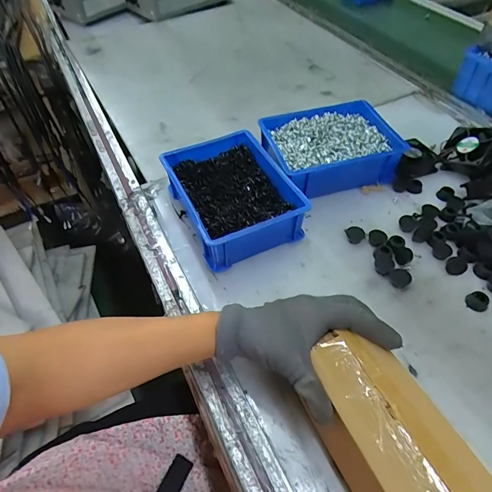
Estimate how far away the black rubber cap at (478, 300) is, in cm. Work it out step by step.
Edge pixels: (464, 301), (489, 301)
Actual size ≈ 3.0 cm
Size in the image = 489 − 464 = 25 px
Focal length ≈ 370 px
Distance from the camera = focal length × actual size / size in the image = 370 × 3.0 / 25 = 44.4 cm
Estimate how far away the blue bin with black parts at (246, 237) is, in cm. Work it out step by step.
Edge pixels: (213, 138), (260, 253)
Actual size ≈ 17.7 cm
Size in the image = √((260 − 213)² + (253 − 138)²) = 124 px
Distance from the camera = focal length × actual size / size in the image = 370 × 17.7 / 124 = 52.8 cm
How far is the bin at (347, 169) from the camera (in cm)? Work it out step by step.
Edge pixels: (273, 159), (400, 136)
Actual size ≈ 20.7 cm
Size in the image = √((400 − 273)² + (159 − 136)²) = 129 px
Distance from the camera = focal length × actual size / size in the image = 370 × 20.7 / 129 = 59.4 cm
